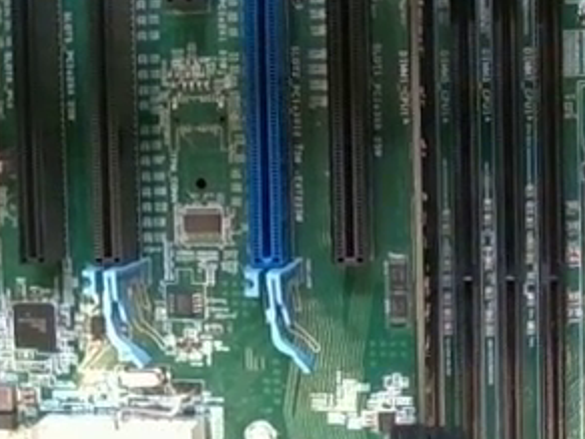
Taking depth into account, the motherboard at <207, 163> and the spot at <327, 319> are 5cm apart.
The spot at <359, 435> appears at a camera distance of 21cm.
The distance from the camera to the motherboard at <207, 163> is 21cm.
Relative to the camera, the spot at <327, 319> sits at a depth of 20cm.
The spot at <409, 117> has a depth from the camera of 19cm.
